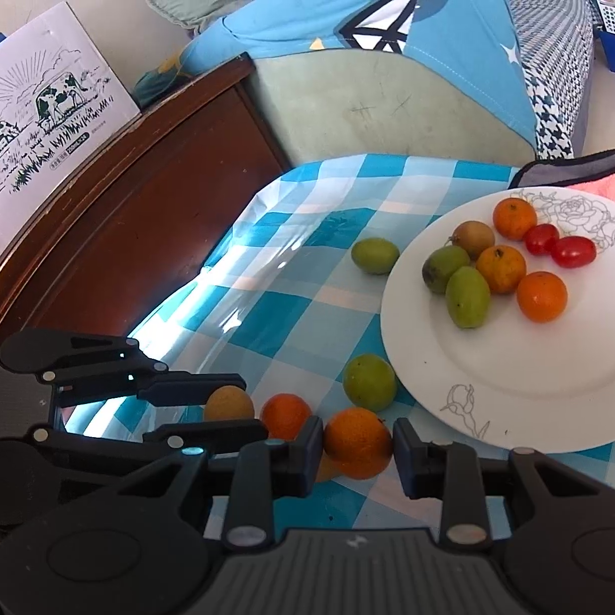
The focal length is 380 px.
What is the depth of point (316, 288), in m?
0.30
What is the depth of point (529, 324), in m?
0.20
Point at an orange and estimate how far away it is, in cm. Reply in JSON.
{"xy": [358, 442], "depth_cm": 13.1}
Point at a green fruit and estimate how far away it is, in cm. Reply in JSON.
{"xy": [370, 382], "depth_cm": 19.6}
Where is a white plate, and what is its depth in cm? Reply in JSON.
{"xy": [611, 382], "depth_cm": 15.7}
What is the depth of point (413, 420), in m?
0.20
